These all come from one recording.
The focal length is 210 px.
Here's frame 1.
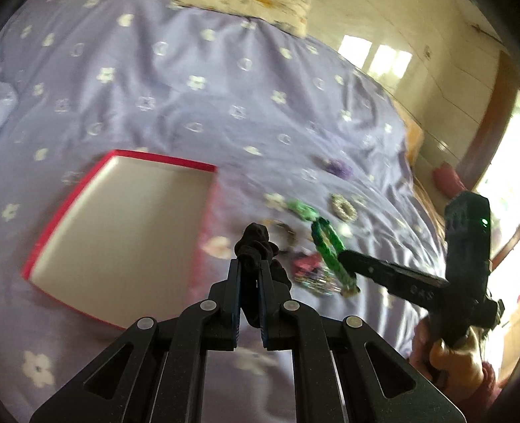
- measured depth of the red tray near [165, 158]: 334mm.
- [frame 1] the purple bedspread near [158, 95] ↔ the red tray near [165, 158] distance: 216mm.
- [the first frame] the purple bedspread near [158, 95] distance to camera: 401mm.
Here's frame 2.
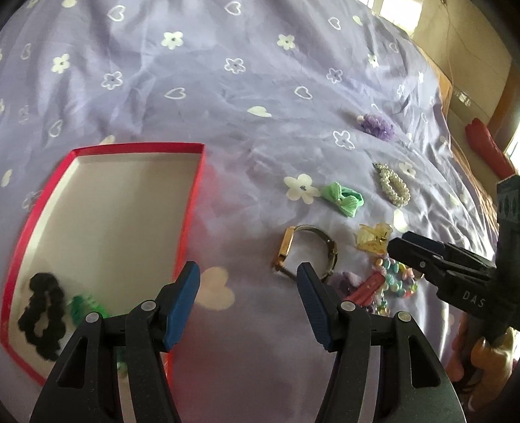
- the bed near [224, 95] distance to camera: 302mm.
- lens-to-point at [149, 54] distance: 259mm.
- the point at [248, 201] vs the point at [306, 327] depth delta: 68mm.
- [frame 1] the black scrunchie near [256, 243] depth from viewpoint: 134mm.
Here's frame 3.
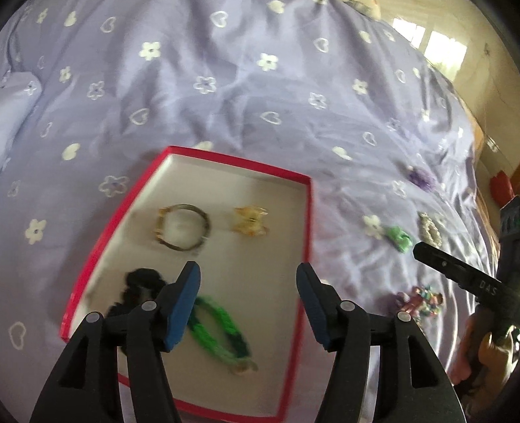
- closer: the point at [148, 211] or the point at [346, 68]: The point at [148, 211].
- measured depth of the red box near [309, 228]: 220mm.
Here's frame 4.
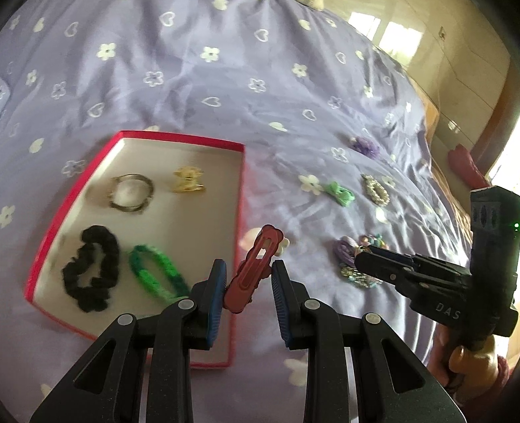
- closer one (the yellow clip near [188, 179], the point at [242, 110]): The yellow clip near [188, 179].
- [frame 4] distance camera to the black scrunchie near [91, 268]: 147mm.
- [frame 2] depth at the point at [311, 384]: 112mm.
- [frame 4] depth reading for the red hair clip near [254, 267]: 117mm.
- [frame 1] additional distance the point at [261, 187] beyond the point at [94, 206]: 139mm.
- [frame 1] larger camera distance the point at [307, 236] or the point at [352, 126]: The point at [352, 126].
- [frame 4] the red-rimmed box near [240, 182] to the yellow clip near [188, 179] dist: 65mm.
